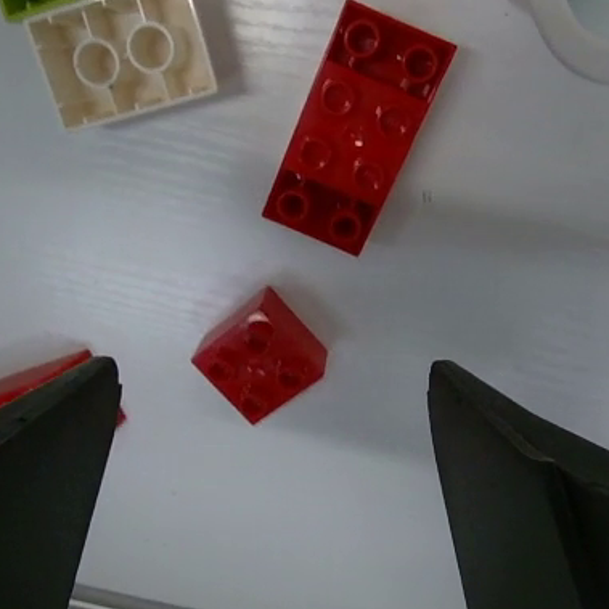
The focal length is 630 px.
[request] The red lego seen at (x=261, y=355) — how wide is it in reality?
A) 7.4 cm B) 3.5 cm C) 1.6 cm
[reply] B
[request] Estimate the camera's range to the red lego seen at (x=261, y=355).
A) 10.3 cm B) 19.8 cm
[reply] B
